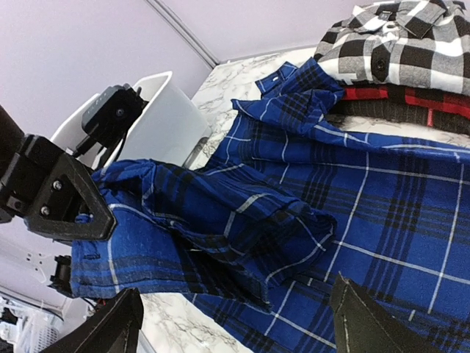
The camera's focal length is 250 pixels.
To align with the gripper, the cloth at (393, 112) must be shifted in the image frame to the left.
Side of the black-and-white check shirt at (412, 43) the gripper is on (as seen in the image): left
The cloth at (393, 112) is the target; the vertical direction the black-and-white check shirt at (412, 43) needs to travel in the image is down.
